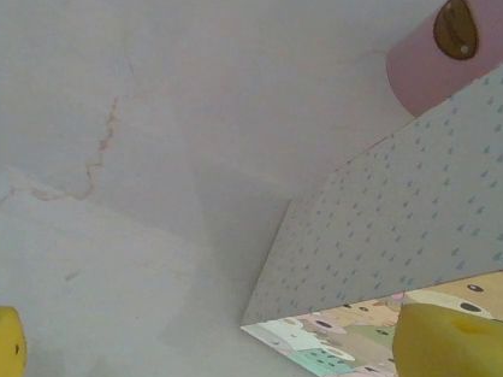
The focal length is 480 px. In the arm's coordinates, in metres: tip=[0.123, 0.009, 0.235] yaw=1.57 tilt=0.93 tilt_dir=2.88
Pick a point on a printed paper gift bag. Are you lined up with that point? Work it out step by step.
Printed paper gift bag: at (442, 213)
Spot straight below the gripper: (92, 358)
Offset right in the image ≈ 0.114 m
Offset up in the image ≈ 0.048 m
Image right, in the arm's axes = (cos(yaw), sin(yaw)) = (cos(1.57), sin(1.57)) = (0.001, 1.000)
Image up, in the arm's axes = (-sin(yaw), cos(yaw)) = (-1.000, 0.001)
Move = offset right × image right + offset up × image up = 0.114 × (0.001, 1.000) + 0.048 × (-1.000, 0.001) = (-0.048, 0.114) m
Target = tip + move = (0.123, 0.009) + (-0.048, 0.114) = (0.075, 0.123) m
Length of the move = √((-0.048)² + 0.114²) = 0.124 m
Lined up (within 0.02 m)? 0.124 ≥ 0.02, so no
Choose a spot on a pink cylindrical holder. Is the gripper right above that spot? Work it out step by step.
Pink cylindrical holder: at (502, 3)
Spot straight below the gripper: (92, 358)
Offset right in the image ≈ 0.265 m
Offset up in the image ≈ 0.239 m
Image right, in the arm's axes = (cos(yaw), sin(yaw)) = (cos(1.57), sin(1.57)) = (0.001, 1.000)
Image up, in the arm's axes = (-sin(yaw), cos(yaw)) = (-1.000, 0.001)
Move = offset right × image right + offset up × image up = 0.265 × (0.001, 1.000) + 0.239 × (-1.000, 0.001) = (-0.239, 0.265) m
Target = tip + move = (0.123, 0.009) + (-0.239, 0.265) = (-0.116, 0.274) m
Length of the move = √((-0.239)² + 0.265²) = 0.357 m
Lined up (within 0.02 m)? 0.357 ≥ 0.02, so no
